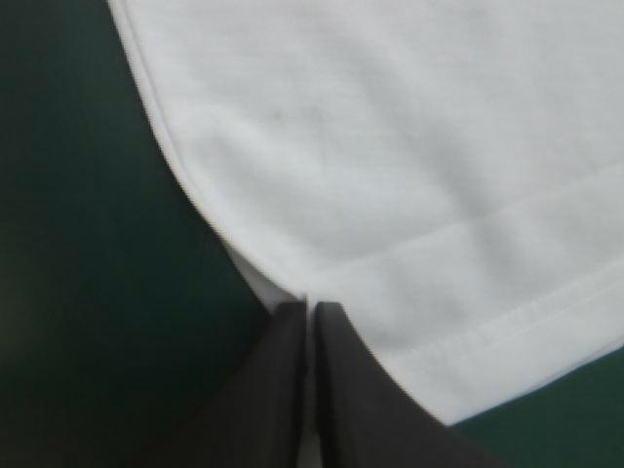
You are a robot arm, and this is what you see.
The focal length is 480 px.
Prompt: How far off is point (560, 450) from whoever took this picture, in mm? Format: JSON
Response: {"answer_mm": 137}

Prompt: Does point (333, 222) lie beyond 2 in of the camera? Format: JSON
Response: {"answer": true}

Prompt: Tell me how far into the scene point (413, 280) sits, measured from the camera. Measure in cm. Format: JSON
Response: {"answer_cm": 12.3}

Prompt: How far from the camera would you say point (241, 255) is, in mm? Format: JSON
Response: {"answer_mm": 111}

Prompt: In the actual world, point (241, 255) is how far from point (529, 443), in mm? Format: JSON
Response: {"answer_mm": 96}

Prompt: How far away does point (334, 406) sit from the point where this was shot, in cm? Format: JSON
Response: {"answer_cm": 7.4}

